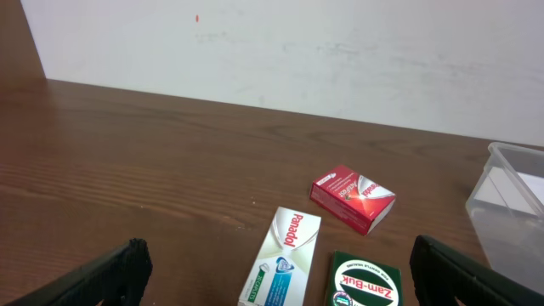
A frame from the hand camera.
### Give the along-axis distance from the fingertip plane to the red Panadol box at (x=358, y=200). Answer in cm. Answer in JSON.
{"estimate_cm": 20.7}

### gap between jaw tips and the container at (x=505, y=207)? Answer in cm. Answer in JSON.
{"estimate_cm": 32.8}

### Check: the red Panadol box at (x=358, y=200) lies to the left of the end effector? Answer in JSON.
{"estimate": false}

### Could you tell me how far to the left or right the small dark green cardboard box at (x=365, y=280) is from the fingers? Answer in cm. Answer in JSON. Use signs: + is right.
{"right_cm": 8.4}

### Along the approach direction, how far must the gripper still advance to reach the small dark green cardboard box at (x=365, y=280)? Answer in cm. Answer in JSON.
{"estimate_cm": 10.2}

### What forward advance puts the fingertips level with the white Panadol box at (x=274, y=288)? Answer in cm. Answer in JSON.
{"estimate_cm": 8.7}

